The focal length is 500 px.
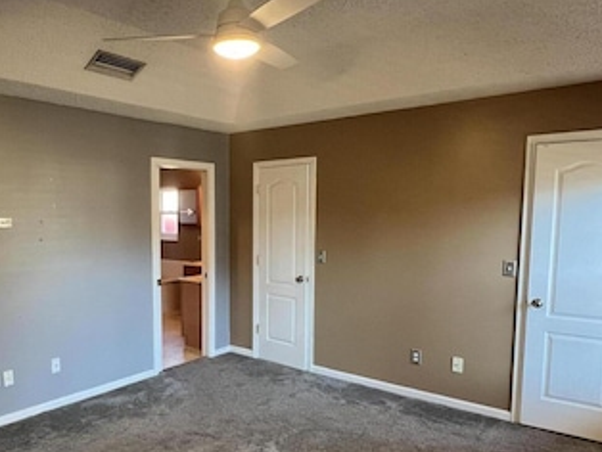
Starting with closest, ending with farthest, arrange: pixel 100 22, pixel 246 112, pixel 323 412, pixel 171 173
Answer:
pixel 100 22, pixel 323 412, pixel 246 112, pixel 171 173

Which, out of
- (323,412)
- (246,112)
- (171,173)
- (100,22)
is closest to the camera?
(100,22)

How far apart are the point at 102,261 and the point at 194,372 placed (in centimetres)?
154

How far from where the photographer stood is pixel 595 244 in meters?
3.99

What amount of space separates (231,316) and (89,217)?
2218 mm

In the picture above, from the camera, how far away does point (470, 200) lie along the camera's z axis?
4417 millimetres

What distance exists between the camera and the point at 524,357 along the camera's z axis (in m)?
4.22

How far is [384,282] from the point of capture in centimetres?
480

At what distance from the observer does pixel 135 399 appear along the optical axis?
418 cm

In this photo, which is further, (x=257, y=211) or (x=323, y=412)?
(x=257, y=211)

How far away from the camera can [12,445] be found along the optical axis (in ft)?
10.4

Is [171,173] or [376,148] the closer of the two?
[376,148]

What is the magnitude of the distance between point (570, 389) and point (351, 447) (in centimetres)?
168

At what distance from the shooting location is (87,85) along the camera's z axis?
3.62 m

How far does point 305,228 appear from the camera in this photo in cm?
522

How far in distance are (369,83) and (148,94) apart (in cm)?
177

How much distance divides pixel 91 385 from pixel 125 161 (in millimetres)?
2078

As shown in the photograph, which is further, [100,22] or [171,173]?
[171,173]

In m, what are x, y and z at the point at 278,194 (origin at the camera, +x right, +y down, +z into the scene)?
(-0.29, -0.32, 5.40)

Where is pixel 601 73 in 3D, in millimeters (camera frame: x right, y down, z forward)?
(1905, -987, 3866)

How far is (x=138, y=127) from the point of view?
464cm

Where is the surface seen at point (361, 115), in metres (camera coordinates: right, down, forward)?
(0.49, -1.00, 4.90)

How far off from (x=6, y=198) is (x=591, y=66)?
4124 millimetres
